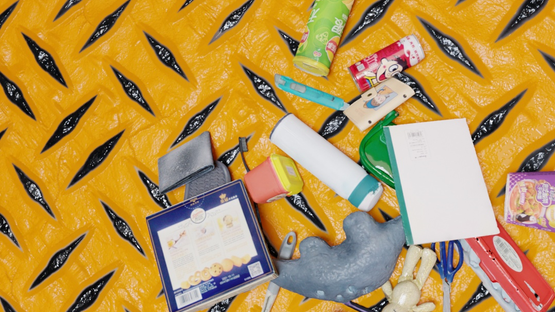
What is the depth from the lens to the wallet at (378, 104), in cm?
84.9
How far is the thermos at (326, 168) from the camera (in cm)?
85.4
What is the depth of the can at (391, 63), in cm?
85.8
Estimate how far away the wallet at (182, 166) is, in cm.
90.6
